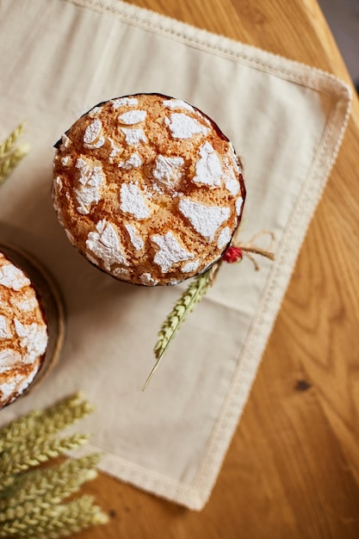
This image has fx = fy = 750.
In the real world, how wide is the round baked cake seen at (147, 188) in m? It's about 0.130 metres across.
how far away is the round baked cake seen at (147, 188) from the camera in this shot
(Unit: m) Somewhere near 0.497 metres.
